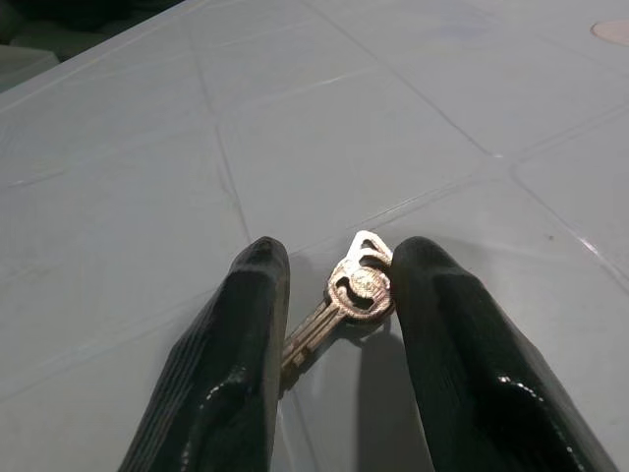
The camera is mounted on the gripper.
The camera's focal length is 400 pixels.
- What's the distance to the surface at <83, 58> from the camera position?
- Depth: 10.9 inches.
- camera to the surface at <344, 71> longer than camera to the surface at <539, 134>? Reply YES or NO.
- YES.
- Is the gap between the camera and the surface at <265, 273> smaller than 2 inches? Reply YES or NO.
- NO.
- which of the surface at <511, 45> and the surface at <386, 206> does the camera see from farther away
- The surface at <511, 45> is farther.
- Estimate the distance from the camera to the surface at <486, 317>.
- Maybe 2.6 inches.
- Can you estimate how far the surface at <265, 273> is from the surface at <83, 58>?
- They're about 11.1 inches apart.
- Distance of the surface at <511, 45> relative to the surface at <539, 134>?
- Just about 3.6 inches.
